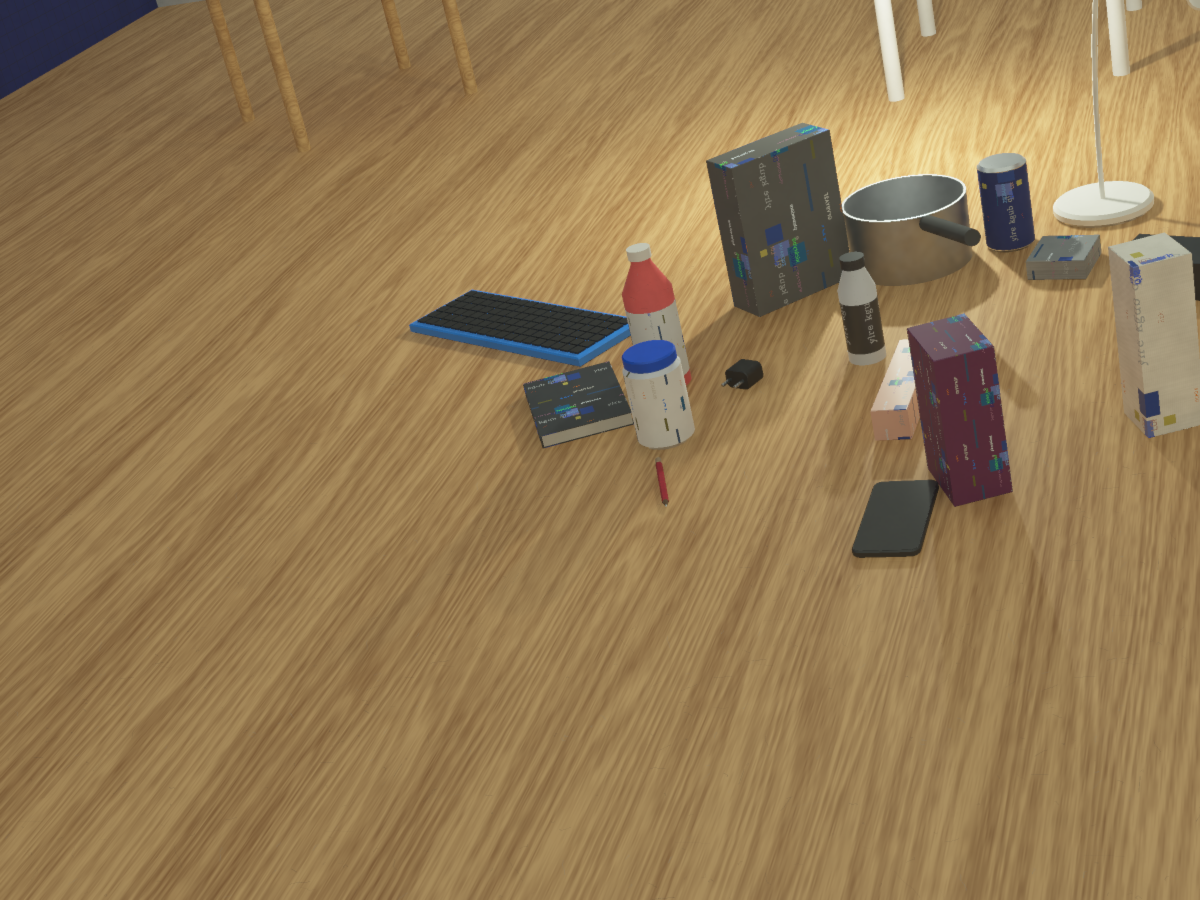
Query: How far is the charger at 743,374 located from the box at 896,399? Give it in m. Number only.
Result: 0.25
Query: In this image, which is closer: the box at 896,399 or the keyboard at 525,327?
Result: box
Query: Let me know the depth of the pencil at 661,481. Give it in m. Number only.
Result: 2.15
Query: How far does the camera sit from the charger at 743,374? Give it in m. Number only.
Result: 2.33
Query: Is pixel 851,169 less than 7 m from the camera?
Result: Yes.
